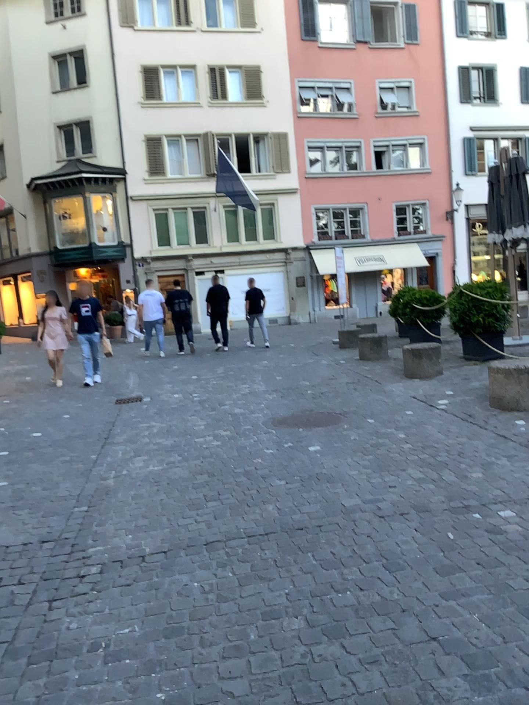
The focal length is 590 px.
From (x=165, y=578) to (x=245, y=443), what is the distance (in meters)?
2.28

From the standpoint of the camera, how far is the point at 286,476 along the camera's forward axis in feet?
13.2

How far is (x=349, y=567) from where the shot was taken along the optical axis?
2641mm

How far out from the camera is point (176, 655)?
2131 mm

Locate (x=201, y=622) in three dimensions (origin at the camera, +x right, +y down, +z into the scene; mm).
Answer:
(-245, 1096, 2326)

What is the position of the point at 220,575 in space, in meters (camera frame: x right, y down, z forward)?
(-0.20, 1.05, 2.69)

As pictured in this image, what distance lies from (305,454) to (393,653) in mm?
2490

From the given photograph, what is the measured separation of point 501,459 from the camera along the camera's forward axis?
13.0 ft

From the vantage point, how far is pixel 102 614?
8.12 ft

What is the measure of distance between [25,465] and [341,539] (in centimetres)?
307

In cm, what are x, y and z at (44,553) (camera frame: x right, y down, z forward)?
(-117, 112, 316)

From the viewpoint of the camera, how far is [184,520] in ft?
11.2

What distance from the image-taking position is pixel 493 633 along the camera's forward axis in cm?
208

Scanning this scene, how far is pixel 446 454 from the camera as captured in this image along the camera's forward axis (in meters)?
4.17

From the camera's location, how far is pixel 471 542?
2793mm

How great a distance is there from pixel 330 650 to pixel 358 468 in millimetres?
2037
